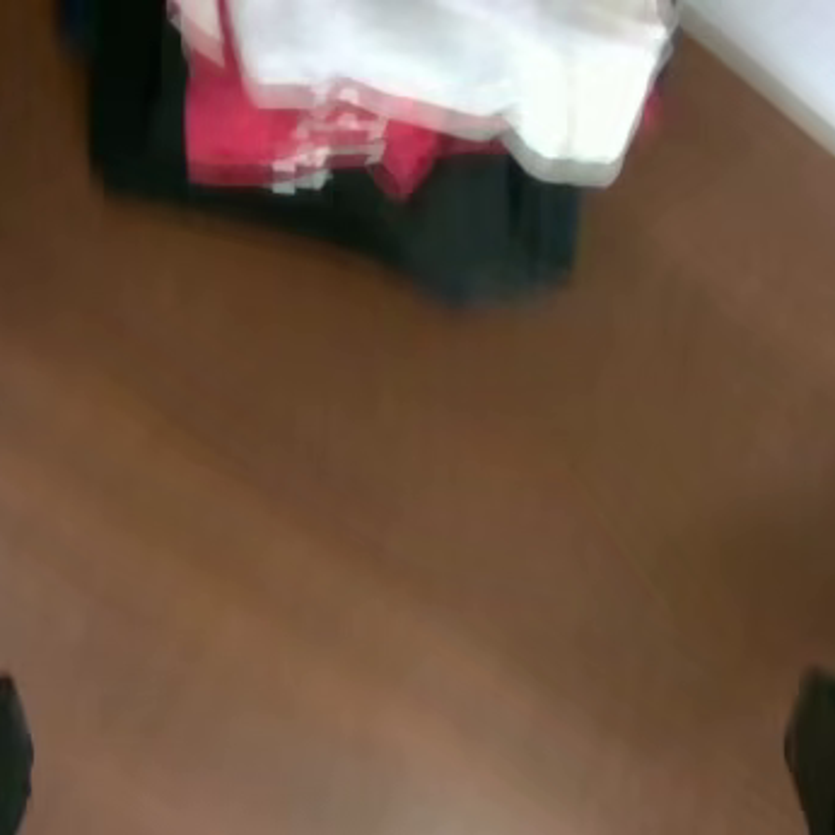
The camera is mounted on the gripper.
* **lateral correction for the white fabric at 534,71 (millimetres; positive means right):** 52
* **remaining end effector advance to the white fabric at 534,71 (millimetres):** 307
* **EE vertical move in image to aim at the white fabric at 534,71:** up
